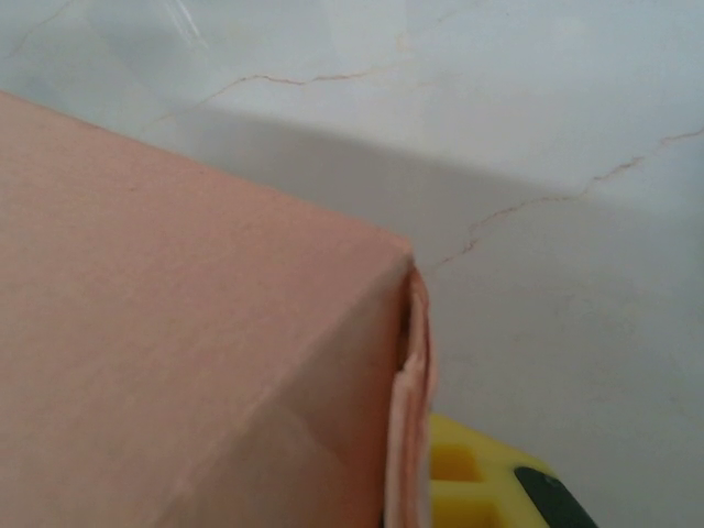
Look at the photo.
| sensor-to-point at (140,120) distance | 0.244 m |
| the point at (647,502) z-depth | 0.113 m |
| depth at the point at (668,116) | 0.158 m |
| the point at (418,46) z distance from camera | 0.208 m |
